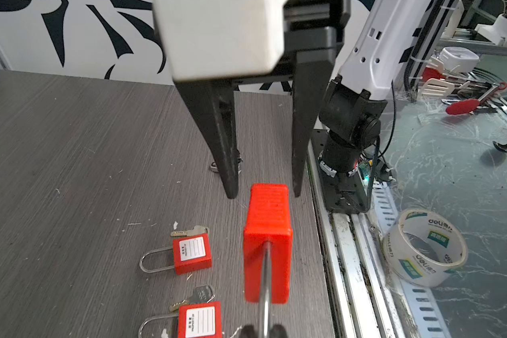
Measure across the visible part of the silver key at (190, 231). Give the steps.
Real size ≈ 5.3 cm
Endpoints: (170, 235), (208, 228)
Apparent size = sqrt((208 - 170)^2 + (235 - 228)^2) = 39 px
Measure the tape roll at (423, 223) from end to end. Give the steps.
Real size ≈ 9.9 cm
Endpoints: (404, 279), (445, 219)
Apparent size = sqrt((445 - 404)^2 + (279 - 219)^2) = 73 px
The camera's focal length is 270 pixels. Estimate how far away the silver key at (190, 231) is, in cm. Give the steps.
Distance = focal length * real size / apparent size = 270 * 5.3 / 39 = 36.7 cm
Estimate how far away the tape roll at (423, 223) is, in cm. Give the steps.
Distance = focal length * real size / apparent size = 270 * 9.9 / 73 = 36.6 cm
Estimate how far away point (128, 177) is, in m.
0.439
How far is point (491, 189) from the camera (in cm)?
49.2
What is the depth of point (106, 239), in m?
0.361
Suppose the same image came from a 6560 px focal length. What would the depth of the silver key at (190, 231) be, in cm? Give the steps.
Distance = focal length * real size / apparent size = 6560 * 5.3 / 39 = 891.5 cm
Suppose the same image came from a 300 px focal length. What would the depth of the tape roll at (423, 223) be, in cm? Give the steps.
Distance = focal length * real size / apparent size = 300 * 9.9 / 73 = 40.7 cm
